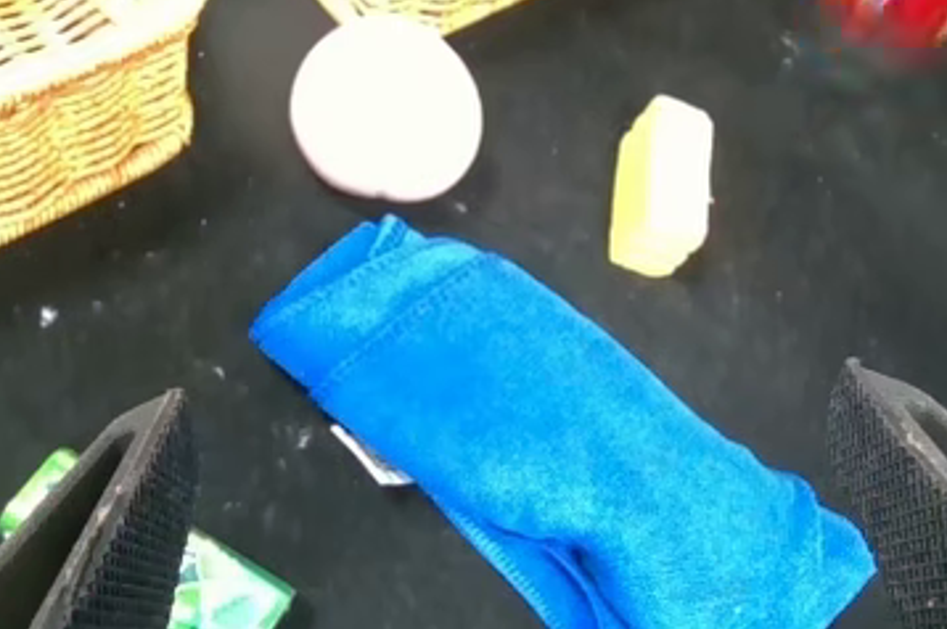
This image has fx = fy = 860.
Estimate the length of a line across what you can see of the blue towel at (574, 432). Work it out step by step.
Actual size ~ 8.2 cm
Opposite edges: (483, 553), (632, 357)
Size in pixels = sqrt((632 - 483)**2 + (553 - 357)**2) = 246 px
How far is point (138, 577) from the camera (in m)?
0.10
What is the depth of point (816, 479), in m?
0.34
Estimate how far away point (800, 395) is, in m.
0.36
